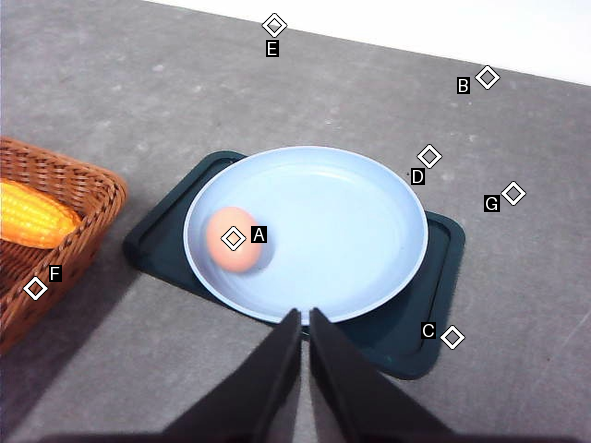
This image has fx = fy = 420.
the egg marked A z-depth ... 12.6 inches
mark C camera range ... 12.3 inches
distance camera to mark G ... 16.9 inches
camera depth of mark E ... 27.6 inches
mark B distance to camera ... 23.5 inches
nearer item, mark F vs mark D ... mark F
